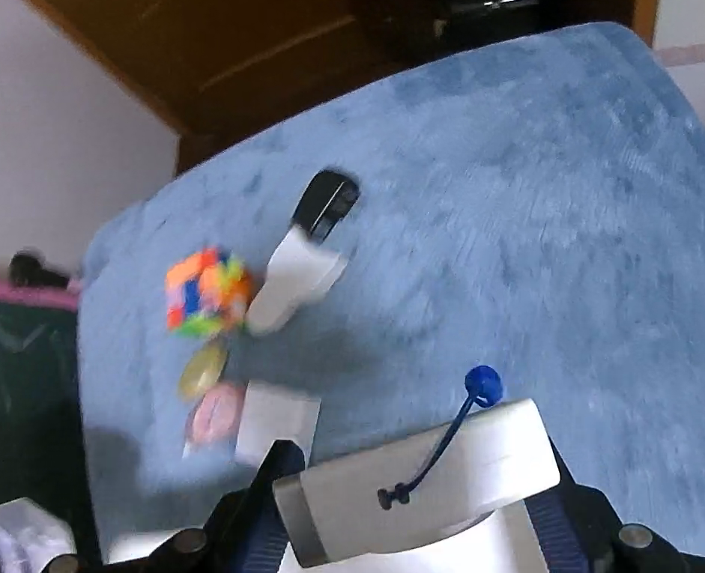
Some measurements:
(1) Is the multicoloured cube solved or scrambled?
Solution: Scrambled
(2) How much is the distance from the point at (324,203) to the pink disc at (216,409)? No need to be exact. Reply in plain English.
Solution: Somewhere around 18cm.
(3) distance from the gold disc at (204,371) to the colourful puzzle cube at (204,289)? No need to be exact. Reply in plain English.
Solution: About 6cm, straight-line.
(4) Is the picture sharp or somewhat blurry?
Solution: Somewhat blurry
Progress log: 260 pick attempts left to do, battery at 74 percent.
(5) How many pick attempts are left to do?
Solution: 260 pick attempts
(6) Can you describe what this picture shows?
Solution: A gripper is held over a blue fabric-covered surface with a colourful puzzle cube, a black and white handled item, a pink disc, a yellowish rounded item and a white square on it.
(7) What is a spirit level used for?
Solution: It is used to check whether a surface is perfectly horizontal or vertical.
